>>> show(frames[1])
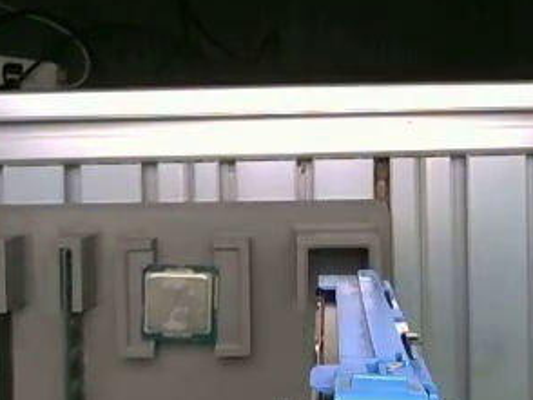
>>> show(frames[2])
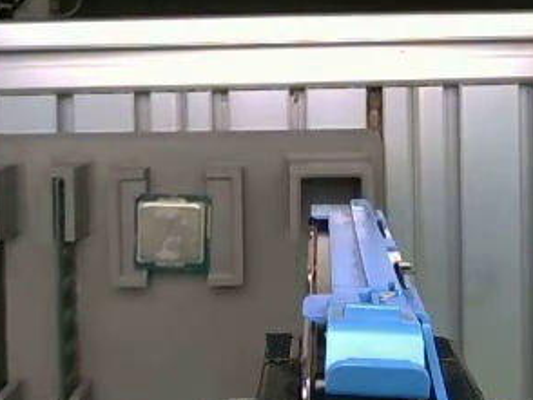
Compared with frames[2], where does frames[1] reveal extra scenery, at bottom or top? Top.
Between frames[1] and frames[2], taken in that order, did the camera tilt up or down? Down.
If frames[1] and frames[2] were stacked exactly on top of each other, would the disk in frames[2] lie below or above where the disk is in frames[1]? Above.
